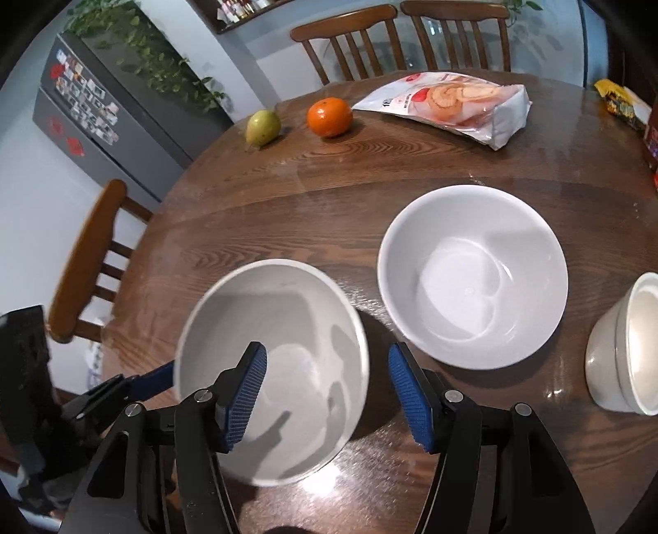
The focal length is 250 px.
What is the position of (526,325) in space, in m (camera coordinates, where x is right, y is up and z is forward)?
(0.118, -0.026, 0.114)

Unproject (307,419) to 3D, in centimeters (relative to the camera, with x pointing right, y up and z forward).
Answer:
(-1.2, -8.5, 13.9)

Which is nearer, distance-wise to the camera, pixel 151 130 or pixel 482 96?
pixel 482 96

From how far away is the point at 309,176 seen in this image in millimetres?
283

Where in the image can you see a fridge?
[95,102]

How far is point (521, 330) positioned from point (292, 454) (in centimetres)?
15.3

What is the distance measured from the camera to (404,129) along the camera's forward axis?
26.2 centimetres

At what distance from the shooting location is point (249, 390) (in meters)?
0.086

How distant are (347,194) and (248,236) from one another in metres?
0.120

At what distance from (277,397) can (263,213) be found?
206mm

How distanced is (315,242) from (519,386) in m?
0.204

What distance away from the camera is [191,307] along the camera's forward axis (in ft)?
0.867

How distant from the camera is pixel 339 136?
0.301m

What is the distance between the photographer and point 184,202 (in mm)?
408

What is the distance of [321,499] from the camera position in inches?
5.15

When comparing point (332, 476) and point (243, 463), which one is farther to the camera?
point (332, 476)

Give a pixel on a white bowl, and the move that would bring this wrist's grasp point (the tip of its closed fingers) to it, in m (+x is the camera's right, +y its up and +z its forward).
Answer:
(279,369), offset (-0.033, -0.025, 0.036)

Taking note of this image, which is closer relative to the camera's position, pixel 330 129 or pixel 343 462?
pixel 343 462

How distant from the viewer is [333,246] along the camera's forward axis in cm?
22.2
